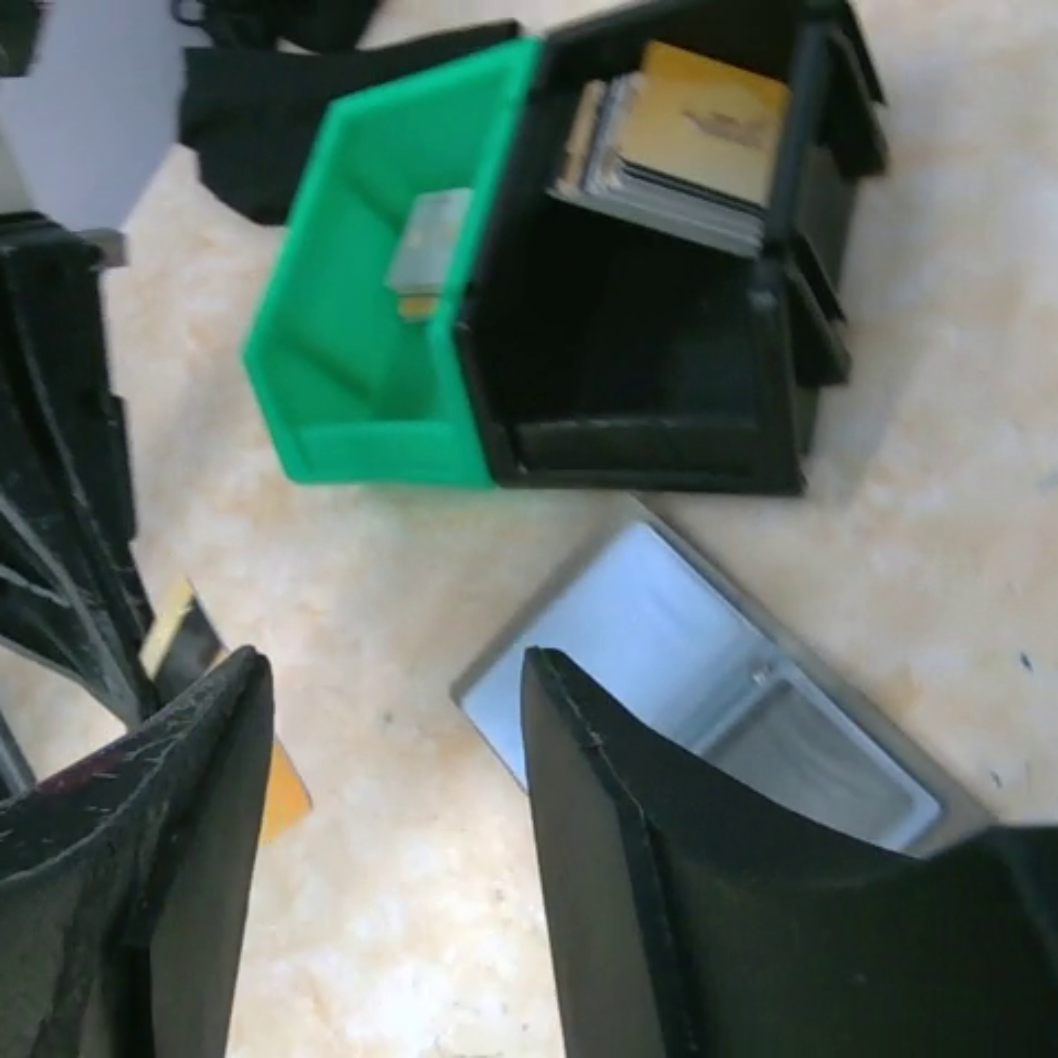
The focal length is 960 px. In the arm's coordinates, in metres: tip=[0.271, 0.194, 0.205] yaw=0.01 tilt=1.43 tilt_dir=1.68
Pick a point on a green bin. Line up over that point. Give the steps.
Green bin: pixel (358, 380)
Where the gripper would land: (788, 870)
Offset right in the picture ~ -0.154 m
Offset up in the picture ~ 0.244 m
Picture right, in the arm's axes = (cos(yaw), sin(yaw)) = (cos(0.01), sin(0.01)) = (1.000, 0.010)
Picture up, in the arm's axes = (-sin(yaw), cos(yaw)) = (-0.010, 1.000)
Move = offset right * picture right + offset up * picture up = -0.154 * (1.000, 0.010) + 0.244 * (-0.010, 1.000) = (-0.156, 0.242) m
New position = tip + move = (0.271, 0.194) + (-0.156, 0.242) = (0.115, 0.436) m
Length of the move = sqrt((-0.156)**2 + 0.242**2) = 0.288 m
Already lined up (within 0.02 m)? 0.288 >= 0.02, so no
